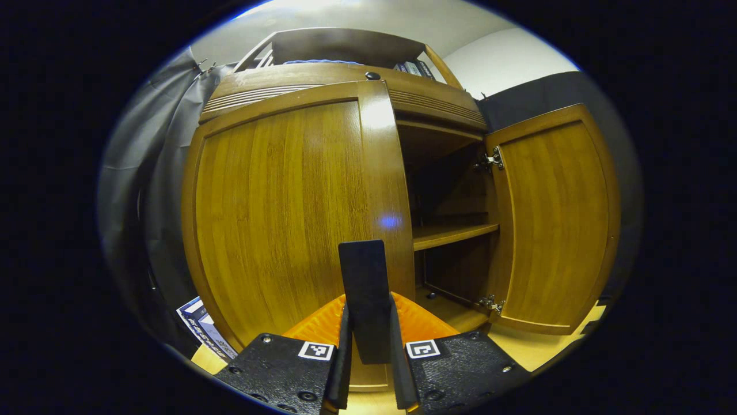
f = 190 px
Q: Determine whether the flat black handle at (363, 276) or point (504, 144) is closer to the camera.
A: flat black handle at (363, 276)
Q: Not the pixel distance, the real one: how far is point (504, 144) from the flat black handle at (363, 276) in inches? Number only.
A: 13.7
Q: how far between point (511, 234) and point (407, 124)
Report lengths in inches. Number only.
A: 11.2
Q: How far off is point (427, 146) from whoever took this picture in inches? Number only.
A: 13.3
